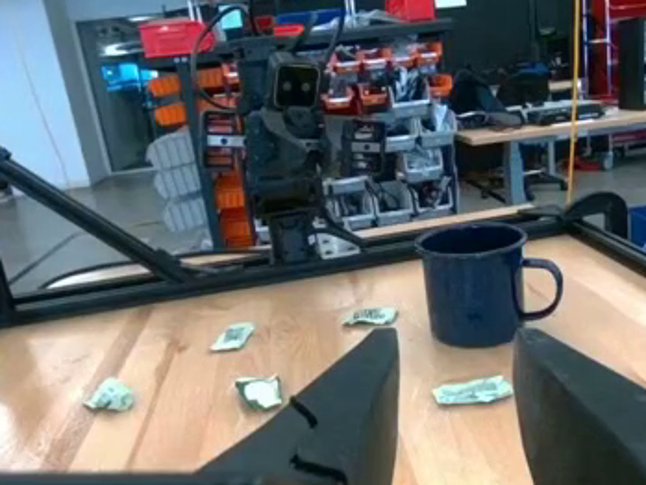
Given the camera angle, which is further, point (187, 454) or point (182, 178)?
point (182, 178)

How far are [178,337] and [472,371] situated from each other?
313mm

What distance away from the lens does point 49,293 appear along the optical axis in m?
0.788

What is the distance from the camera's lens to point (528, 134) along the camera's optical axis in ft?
7.283

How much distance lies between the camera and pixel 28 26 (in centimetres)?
512.1

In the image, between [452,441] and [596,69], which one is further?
[596,69]

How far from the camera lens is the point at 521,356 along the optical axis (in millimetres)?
96

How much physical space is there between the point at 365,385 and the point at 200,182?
253.4 cm

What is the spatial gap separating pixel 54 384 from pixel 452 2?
13.539 ft

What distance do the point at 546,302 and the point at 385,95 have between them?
168.5 cm

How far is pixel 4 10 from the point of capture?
200.84 inches

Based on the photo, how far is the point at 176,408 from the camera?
49.8 centimetres

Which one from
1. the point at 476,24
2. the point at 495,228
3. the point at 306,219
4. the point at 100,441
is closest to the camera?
the point at 100,441

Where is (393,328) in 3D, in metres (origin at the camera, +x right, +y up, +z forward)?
(0.070, -0.084, 0.580)

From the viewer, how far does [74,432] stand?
0.487 m

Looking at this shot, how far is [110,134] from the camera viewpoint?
533.6 cm

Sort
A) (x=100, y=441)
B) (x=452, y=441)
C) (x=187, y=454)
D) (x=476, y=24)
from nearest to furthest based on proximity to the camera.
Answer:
(x=452, y=441)
(x=187, y=454)
(x=100, y=441)
(x=476, y=24)

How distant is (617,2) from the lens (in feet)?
11.219

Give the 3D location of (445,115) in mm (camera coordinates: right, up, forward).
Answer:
(455, 469, 2186)

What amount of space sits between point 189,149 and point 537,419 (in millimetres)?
2621

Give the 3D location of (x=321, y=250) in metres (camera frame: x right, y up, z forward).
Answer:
(0.000, -0.011, 0.783)

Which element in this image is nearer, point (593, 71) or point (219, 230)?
point (219, 230)
